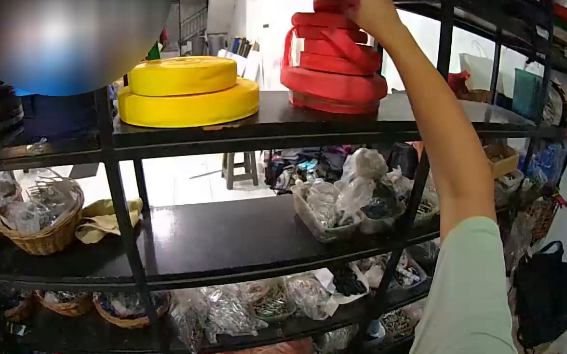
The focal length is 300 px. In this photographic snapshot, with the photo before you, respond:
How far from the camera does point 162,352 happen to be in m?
0.606

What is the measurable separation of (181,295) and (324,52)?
1.974 feet

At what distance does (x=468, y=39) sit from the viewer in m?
1.320

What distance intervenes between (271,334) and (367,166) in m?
0.488

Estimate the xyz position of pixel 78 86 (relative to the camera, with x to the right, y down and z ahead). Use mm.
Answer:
(-275, -123, 319)

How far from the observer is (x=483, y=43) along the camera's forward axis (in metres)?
1.348

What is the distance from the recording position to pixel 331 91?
0.465m

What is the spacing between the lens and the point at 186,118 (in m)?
0.382

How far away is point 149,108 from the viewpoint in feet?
1.242

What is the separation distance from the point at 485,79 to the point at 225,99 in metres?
1.492

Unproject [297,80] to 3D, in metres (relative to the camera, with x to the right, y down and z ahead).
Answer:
(0.025, -0.161, 0.483)

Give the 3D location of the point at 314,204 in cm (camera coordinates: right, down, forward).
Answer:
(6.8, 5.8, 64.3)

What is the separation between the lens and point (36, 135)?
1.028 feet

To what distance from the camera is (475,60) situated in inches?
48.97

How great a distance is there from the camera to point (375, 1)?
0.372 m
